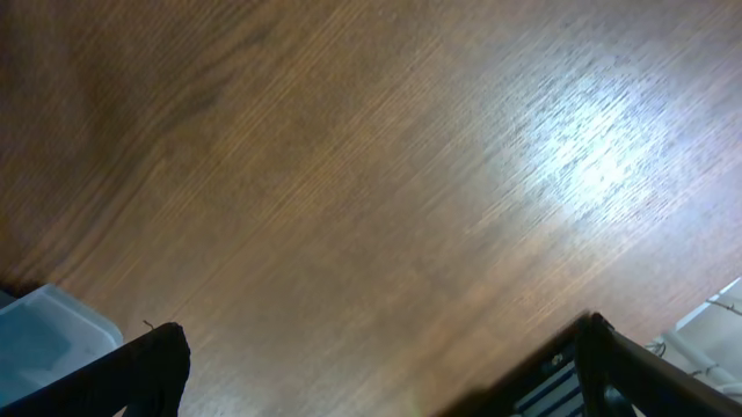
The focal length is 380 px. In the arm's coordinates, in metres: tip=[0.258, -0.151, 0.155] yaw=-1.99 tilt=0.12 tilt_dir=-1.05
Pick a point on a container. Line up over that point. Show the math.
Container: at (41, 337)
Where the gripper would land: (351, 177)
Gap right in the picture ≈ -0.229 m
Gap up in the picture ≈ -0.116 m
Picture right, in the arm's axes = (cos(yaw), sin(yaw)) = (cos(-1.99), sin(-1.99)) = (-0.407, -0.913)
Picture up, in the arm's axes = (-sin(yaw), cos(yaw)) = (0.913, -0.407)
Move = gap right * picture right + gap up * picture up = -0.229 * (-0.407, -0.913) + (-0.116) * (0.913, -0.407) = (-0.013, 0.256) m
Goal = tip + move = (0.258, -0.151) + (-0.013, 0.256) = (0.245, 0.105) m
Length of the move = sqrt((-0.013)^2 + 0.256^2) = 0.256 m
Lined up already (within 0.02 m)? 0.256 >= 0.02, so no
